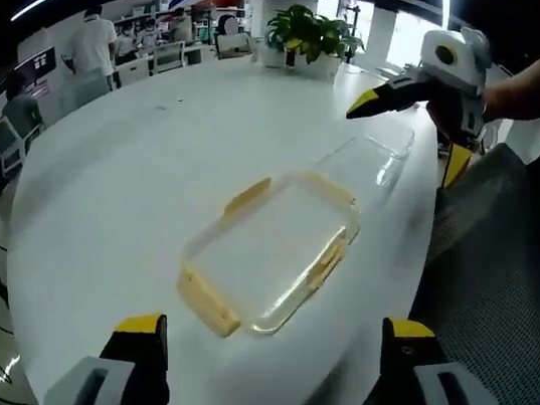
Q1. How far does the surface at column 368, row 112 lie from the point of view of this shot? Use a full sentence.
A1. The z-distance from the camera to the surface at column 368, row 112 is 0.212 m.

Q2. Looking at this photo, what's the depth of the surface at column 427, row 144? Use a full sentence.
A2. From the lens, the surface at column 427, row 144 is about 0.448 m away.

Q3. How far away from the viewer does the surface at column 335, row 274 sit? Use a full sentence.
A3. The surface at column 335, row 274 sits 0.182 m from the camera.

Q4. Depth estimate for the surface at column 201, row 187, please. Use a full sentence.
A4. The depth of the surface at column 201, row 187 is 0.250 m.

Q5. Compute the norm of the vector from the surface at column 335, row 274 to the surface at column 368, row 112. Use a full sentence.
A5. Measured in 3D, the distance from the surface at column 335, row 274 to the surface at column 368, row 112 is 0.184 m.

Q6. How far away does the surface at column 363, row 380 sit from the point where this was shot? Use a full sentence.
A6. The surface at column 363, row 380 sits 0.113 m from the camera.

